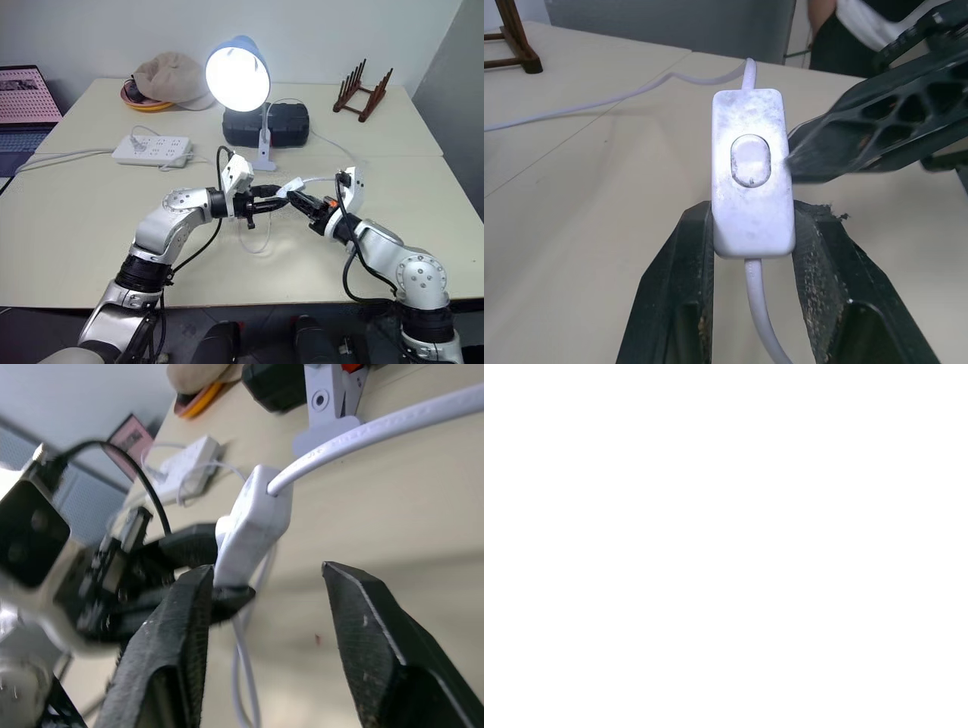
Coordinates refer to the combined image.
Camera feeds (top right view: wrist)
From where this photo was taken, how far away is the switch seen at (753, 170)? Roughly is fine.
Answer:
~0.09 m
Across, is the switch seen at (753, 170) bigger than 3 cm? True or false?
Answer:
False
